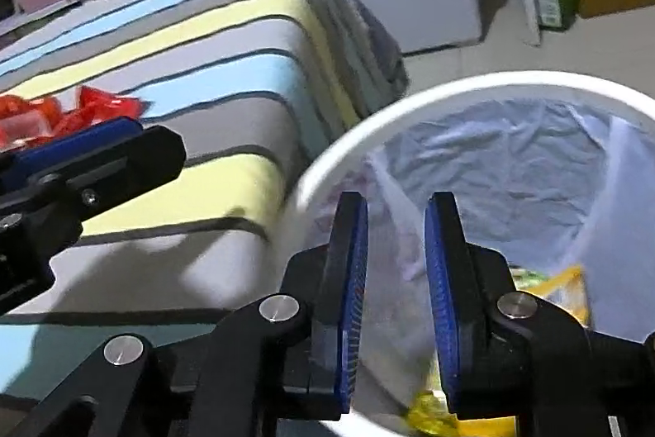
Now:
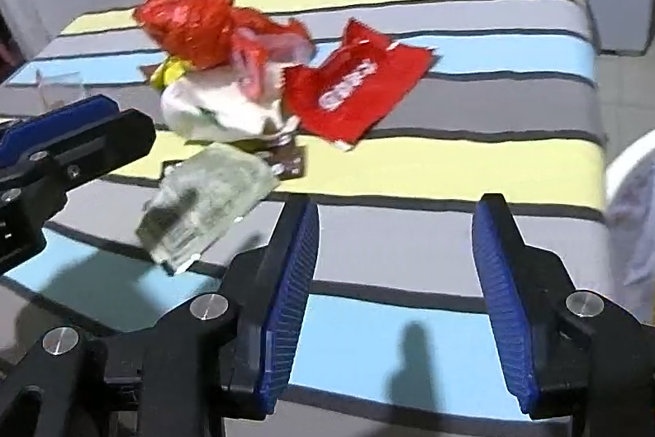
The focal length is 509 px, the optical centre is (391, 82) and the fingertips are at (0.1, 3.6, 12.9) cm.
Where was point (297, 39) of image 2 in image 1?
[39, 114]
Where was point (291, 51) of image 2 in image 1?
[35, 126]
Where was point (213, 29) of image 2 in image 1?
out of view
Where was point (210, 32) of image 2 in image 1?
out of view
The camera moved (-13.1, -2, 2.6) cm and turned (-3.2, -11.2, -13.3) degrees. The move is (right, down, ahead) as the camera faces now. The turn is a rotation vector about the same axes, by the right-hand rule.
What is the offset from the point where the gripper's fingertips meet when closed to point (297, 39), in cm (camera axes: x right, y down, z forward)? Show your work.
Same point in image 1: (39, 114)
Lens distortion: too large to triangulate
Depth ≈ 32.8 cm
Right of the camera = (x - centre x) * depth / focal length = (297 - 391) * 32.8 / 509 = -6.1 cm
Down from the camera = (y - centre y) * depth / focal length = (39 - 82) * 32.8 / 509 = -2.8 cm
Offset = (right, down, depth) - fingertips = (-6.1, -2.8, 32.8) - (0.1, 3.6, 12.9) = (-6.2, -6.4, 19.9) cm
Between the fingers? no
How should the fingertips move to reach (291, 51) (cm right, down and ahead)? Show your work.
Same point in image 1: (35, 126)
Lens distortion: too large to triangulate
Depth ≈ 32.2 cm
Right of the camera = (x - centre x) * depth / focal length = (291 - 391) * 32.2 / 509 = -6.3 cm
Down from the camera = (y - centre y) * depth / focal length = (51 - 82) * 32.2 / 509 = -2.0 cm
Offset = (right, down, depth) - fingertips = (-6.3, -2.0, 32.2) - (0.1, 3.6, 12.9) = (-6.4, -5.6, 19.3) cm
Between the fingers? no
